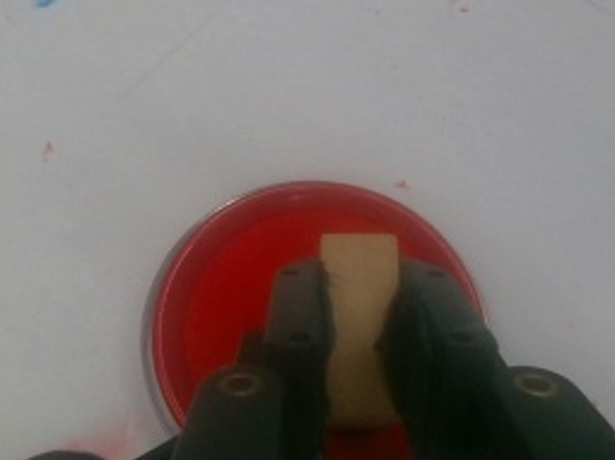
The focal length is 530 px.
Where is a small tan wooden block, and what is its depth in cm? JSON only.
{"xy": [360, 258], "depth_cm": 10.0}
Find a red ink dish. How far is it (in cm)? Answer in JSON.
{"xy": [261, 234], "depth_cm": 12.7}
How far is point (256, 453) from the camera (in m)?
0.061
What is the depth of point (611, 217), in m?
0.156
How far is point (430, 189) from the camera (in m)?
0.154
